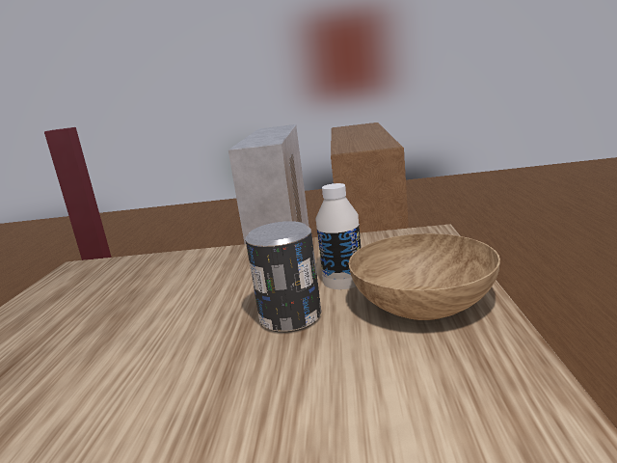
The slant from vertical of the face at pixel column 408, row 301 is 17°.
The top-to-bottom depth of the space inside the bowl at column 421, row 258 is 5.5 centimetres.
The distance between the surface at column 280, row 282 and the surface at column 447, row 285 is 21.4 centimetres.
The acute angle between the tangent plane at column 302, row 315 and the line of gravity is 0°.
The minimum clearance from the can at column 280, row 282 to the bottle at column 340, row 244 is 4.8 centimetres.
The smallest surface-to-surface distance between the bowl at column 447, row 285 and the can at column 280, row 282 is 3.8 centimetres.
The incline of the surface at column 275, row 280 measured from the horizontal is 90°.
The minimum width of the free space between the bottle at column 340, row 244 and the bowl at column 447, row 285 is 1.5 centimetres.
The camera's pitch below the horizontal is 18°.
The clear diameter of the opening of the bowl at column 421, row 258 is 16.2 centimetres.
